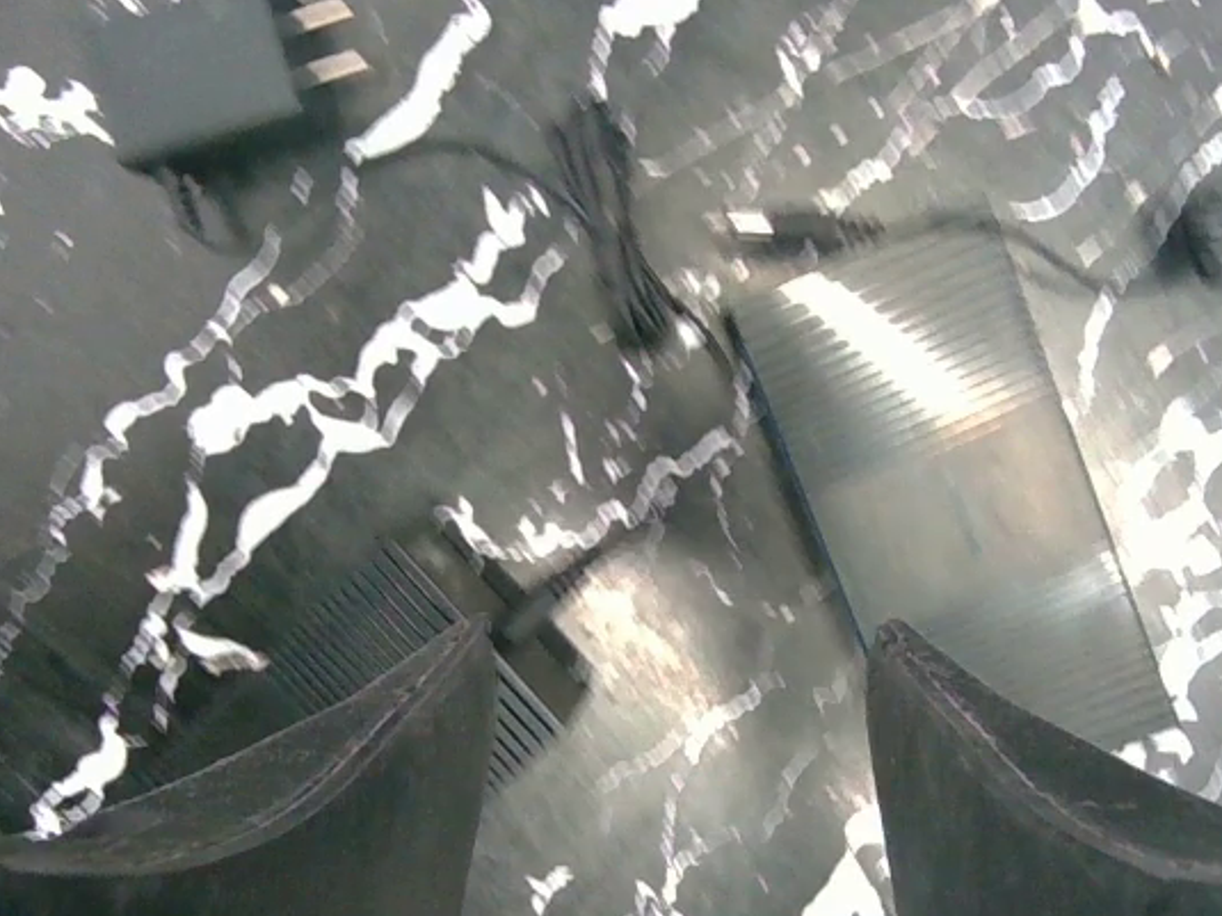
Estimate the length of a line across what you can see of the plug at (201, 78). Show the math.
Actual span ≈ 6.6 cm
Endpoints: (105, 121), (350, 13)
Span in the image = √((350 - 105)² + (121 - 13)²) = 268 px
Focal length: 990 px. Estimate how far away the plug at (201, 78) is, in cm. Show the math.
Distance from the camera = focal length × actual span / span in the image = 990 × 6.6 / 268 = 24.4 cm
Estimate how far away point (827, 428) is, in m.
0.238
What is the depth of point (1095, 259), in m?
0.254
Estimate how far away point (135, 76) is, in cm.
23.8
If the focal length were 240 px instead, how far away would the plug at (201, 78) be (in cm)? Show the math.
Distance from the camera = focal length × actual span / span in the image = 240 × 6.6 / 268 = 5.9 cm
